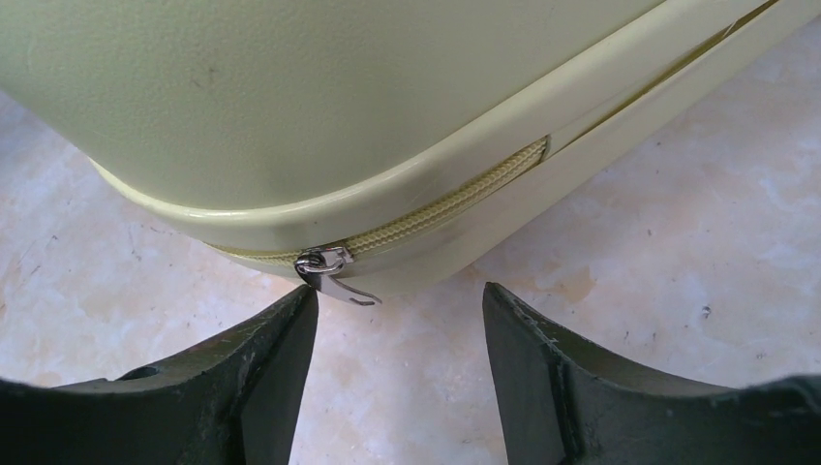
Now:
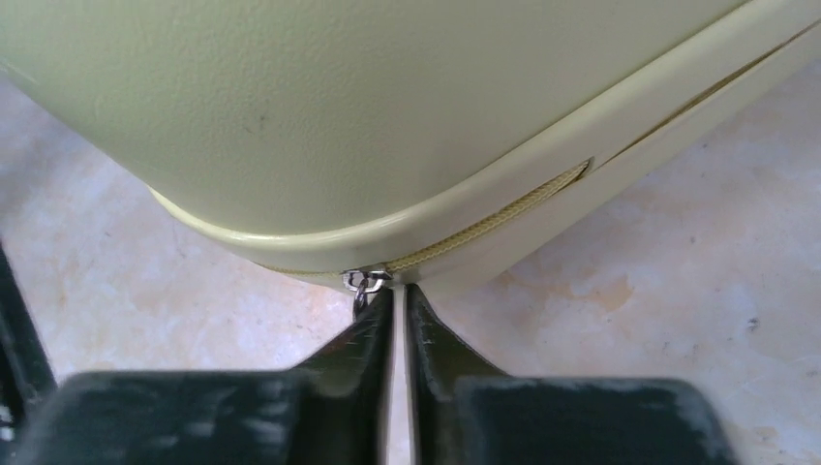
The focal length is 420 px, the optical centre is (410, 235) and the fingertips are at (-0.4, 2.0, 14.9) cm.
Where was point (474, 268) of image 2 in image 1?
[444, 256]
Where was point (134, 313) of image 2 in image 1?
[83, 319]
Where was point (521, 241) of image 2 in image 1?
[486, 227]
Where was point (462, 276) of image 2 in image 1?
[430, 266]
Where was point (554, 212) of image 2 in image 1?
[517, 196]
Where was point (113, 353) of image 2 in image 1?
[59, 362]
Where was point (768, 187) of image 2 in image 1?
[716, 182]
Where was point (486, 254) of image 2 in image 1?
[453, 240]
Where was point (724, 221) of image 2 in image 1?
[678, 214]
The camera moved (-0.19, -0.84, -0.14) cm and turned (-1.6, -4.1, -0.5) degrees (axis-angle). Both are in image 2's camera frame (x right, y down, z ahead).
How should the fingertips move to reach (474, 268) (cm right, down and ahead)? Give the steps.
Match in image 1: (444, 256)
Lens distortion: small
With the camera's turn undone = (444, 256) rotated by (1.6, 4.1, 0.5) degrees = (474, 245)
Disparity in y = 245 - 268 = -23 px
Pixels from centre = 245 - 235 = 10 px
Depth = (focal length * move down - pixels from centre * move ahead) / disparity = (420 * (-0.84) - 10 * (-0.14)) / (-23) = (-352.8 - (-1.4)) / (-23) = -351.4 / (-23) = 15.3 cm
Right of the camera = (x - centre x) * depth / focal length = (474 - 410) * 15.3 / 420 = 2.3 cm
Down from the camera = (y - centre y) * depth / focal length = (268 - 235) * 15.3 / 420 = 1.2 cm
From the fingertips = (right, down, depth) - fingertips = (2.3, 1.2, 15.3) - (-0.4, 2.0, 14.9) = (2.7, -0.8, 0.4) cm
Between the fingers? maybe
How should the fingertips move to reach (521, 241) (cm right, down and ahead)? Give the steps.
Match in image 1: (486, 227)
Lens distortion: small
With the camera's turn undone = (486, 227) rotated by (1.6, 4.1, 0.5) degrees = (518, 216)
Disparity in y = 216 - 241 = -25 px
Pixels from centre = 216 - 235 = -19 px
Depth = (focal length * move down - pixels from centre * move ahead) / disparity = (420 * (-0.84) - (-19) * (-0.14)) / (-25) = (-352.8 - 2.66) / (-25) = -355.46 / (-25) = 14.2 cm
Right of the camera = (x - centre x) * depth / focal length = (521 - 410) * 14.2 / 420 = 3.8 cm
Down from the camera = (y - centre y) * depth / focal length = (241 - 235) * 14.2 / 420 = 0.2 cm
From the fingertips = (right, down, depth) - fingertips = (3.8, 0.2, 14.2) - (-0.4, 2.0, 14.9) = (4.2, -1.8, -0.7) cm
Between the fingers? maybe
